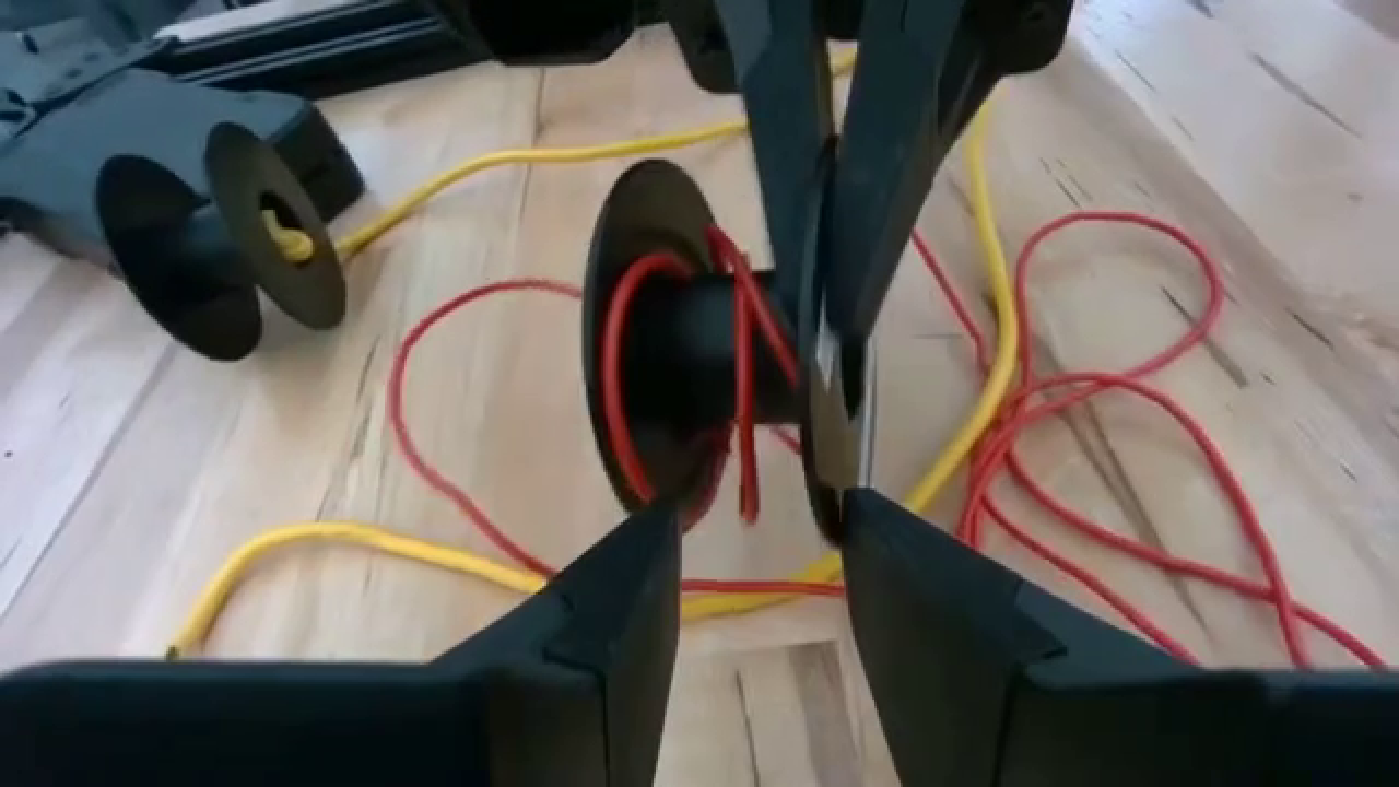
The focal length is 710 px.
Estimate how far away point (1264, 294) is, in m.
0.18
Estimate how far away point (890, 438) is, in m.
0.17
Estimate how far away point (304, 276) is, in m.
0.23
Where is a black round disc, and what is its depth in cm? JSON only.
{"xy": [254, 186], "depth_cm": 21.6}
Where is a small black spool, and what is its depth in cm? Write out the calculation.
Location: (197, 252)
Opposite edges: (122, 275), (315, 211)
Size in the image = √((315 − 122)² + (275 − 211)²) = 203 px
Real size ≈ 6.3 cm
Depth = focal length × real size ÷ size in the image = 710 × 6.3 ÷ 203 = 22.0 cm
